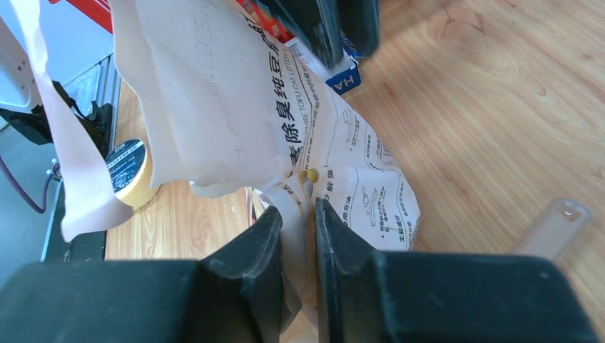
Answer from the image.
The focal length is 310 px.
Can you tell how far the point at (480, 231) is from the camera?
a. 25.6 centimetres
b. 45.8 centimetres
a
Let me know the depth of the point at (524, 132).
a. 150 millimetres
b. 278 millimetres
b
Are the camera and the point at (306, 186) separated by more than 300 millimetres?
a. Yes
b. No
b
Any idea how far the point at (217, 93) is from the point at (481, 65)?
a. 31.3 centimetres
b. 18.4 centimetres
a
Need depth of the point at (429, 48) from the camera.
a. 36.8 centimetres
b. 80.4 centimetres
a
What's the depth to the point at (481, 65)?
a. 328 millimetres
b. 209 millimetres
a
